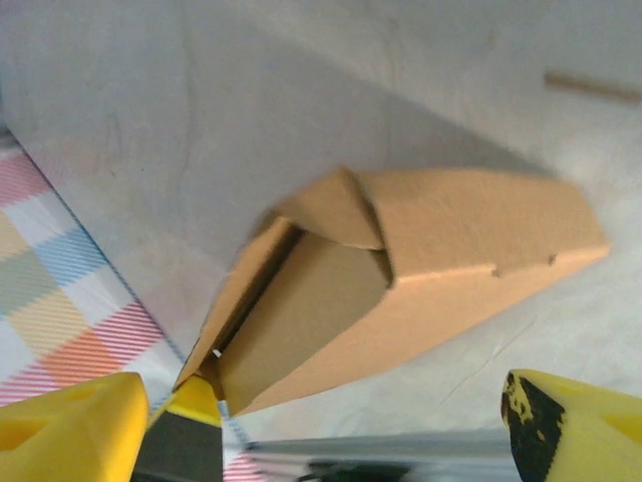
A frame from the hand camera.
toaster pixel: No toaster in this image
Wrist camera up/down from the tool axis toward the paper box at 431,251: Up
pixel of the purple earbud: Purple earbud not found
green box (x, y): Can't see any green box
